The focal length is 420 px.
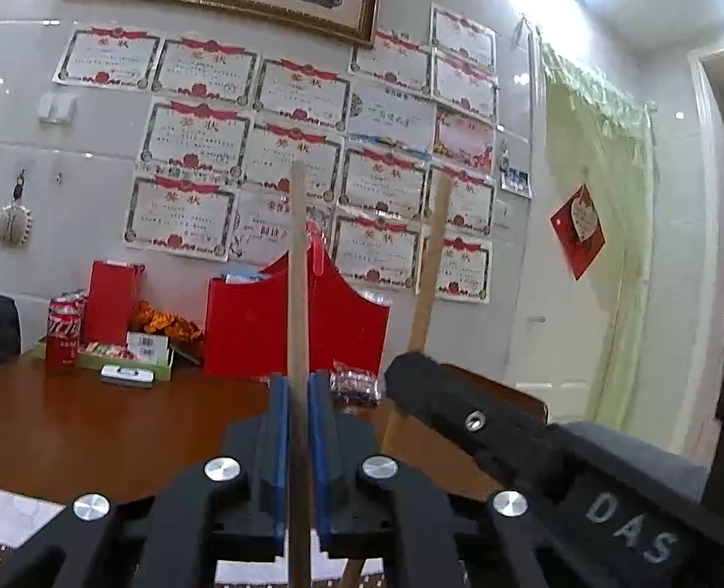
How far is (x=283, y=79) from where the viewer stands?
1.035 meters

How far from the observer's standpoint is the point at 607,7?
63.36 inches

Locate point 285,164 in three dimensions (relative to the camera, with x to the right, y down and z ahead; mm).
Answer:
(-194, -340, 1060)

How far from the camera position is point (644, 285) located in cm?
181.0

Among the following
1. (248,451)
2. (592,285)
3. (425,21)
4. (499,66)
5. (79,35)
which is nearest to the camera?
(248,451)

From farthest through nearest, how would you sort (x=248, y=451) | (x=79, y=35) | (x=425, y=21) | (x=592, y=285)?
(x=592, y=285)
(x=425, y=21)
(x=79, y=35)
(x=248, y=451)

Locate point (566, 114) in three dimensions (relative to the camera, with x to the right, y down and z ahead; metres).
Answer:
(0.874, -0.716, 1.492)

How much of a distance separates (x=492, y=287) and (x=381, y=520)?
4.456 ft

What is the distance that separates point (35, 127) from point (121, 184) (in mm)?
310

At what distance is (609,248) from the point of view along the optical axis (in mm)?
1791

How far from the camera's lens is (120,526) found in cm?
6.0

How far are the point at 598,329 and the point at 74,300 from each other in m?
2.054

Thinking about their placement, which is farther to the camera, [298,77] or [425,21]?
[425,21]

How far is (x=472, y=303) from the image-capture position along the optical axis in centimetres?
132.7

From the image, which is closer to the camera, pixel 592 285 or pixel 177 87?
pixel 177 87

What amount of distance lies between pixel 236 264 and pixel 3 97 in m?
0.834

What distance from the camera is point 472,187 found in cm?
129.5

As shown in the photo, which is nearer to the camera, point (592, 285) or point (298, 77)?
point (298, 77)

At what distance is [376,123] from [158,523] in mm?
1215

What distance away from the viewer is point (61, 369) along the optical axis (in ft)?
1.967

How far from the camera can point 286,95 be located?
1043mm

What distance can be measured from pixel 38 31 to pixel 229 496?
1.332 metres

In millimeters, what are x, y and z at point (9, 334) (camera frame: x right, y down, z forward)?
(-683, 89, 613)
